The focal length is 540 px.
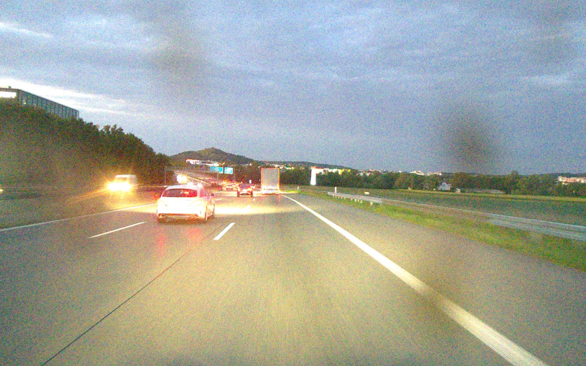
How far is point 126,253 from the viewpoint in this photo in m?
11.7

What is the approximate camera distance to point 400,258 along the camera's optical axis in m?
11.3

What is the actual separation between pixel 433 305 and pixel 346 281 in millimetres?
1843

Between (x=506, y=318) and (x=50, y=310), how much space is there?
5.41 m

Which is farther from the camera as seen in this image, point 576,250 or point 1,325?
point 576,250

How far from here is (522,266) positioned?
414 inches

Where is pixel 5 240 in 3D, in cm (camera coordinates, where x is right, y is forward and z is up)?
(-751, 1422, -144)

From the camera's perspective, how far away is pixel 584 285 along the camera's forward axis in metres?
8.57

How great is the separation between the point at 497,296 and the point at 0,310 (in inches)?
251

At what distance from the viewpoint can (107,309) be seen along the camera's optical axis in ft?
21.5

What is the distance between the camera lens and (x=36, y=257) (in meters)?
11.0

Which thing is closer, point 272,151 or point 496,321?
point 496,321

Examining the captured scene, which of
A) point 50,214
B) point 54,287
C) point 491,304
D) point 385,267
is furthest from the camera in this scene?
point 50,214

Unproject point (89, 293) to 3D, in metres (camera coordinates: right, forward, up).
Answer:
(-2.79, 7.44, -1.45)

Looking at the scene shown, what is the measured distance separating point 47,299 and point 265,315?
3.05 metres

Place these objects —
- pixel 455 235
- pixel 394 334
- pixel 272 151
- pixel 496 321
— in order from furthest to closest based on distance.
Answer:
pixel 272 151 > pixel 455 235 > pixel 496 321 > pixel 394 334

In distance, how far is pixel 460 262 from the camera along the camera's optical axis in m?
11.0

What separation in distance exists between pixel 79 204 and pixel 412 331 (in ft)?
76.8

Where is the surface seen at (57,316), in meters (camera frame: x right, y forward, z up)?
(-2.68, 6.16, -1.44)

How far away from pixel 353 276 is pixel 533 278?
3.05m

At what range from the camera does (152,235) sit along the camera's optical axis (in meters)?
15.9

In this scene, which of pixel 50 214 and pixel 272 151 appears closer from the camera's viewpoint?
pixel 50 214

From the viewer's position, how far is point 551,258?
11.6 m
